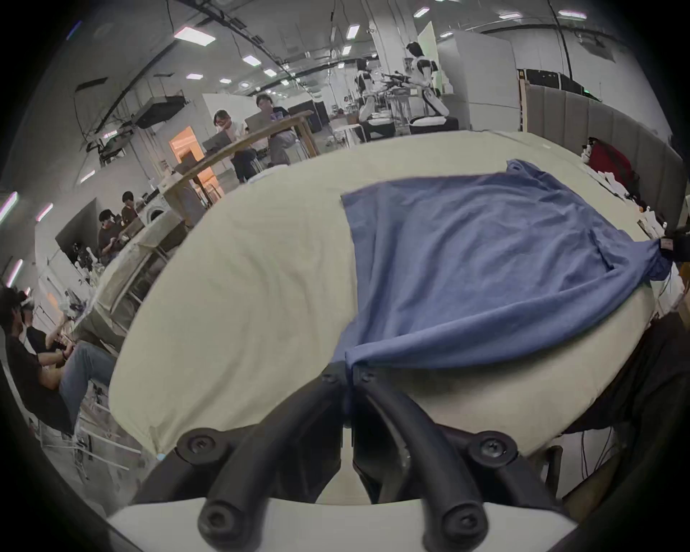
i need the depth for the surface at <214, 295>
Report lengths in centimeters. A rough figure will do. 36 centimeters
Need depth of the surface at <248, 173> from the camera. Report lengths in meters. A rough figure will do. 2.14 meters
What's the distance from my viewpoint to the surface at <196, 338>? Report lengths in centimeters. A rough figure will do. 29 centimeters
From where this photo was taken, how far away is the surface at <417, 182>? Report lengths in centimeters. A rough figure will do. 41 centimeters
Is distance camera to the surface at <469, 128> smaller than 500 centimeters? Yes
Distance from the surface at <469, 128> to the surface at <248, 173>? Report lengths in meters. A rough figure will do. 3.26 meters
